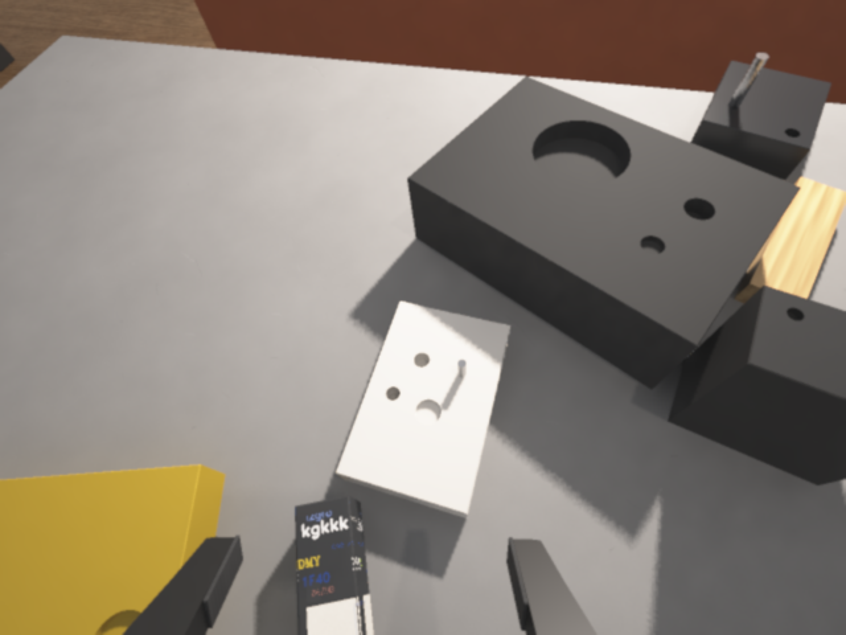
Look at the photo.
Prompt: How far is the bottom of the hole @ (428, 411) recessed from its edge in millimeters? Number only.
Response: 3

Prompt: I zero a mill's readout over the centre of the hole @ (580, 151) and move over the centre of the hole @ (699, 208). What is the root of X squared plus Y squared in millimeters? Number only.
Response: 68

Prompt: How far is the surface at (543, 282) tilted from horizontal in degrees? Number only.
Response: 90

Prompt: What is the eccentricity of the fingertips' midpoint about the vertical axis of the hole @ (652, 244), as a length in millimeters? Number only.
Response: 175

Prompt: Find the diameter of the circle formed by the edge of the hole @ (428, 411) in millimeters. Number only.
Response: 13

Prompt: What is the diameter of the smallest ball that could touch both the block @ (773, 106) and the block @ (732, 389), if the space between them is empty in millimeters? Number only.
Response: 157

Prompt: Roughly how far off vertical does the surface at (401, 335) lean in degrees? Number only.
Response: 90

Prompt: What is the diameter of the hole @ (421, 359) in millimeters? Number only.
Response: 9

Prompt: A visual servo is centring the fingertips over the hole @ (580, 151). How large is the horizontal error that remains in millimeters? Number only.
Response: 219

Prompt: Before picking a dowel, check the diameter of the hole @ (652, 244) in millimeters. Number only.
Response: 11

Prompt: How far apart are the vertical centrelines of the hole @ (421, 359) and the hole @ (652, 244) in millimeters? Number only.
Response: 121

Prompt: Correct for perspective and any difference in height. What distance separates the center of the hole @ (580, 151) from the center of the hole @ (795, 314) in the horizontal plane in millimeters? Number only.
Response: 130

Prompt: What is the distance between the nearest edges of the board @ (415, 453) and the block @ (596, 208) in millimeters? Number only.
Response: 23

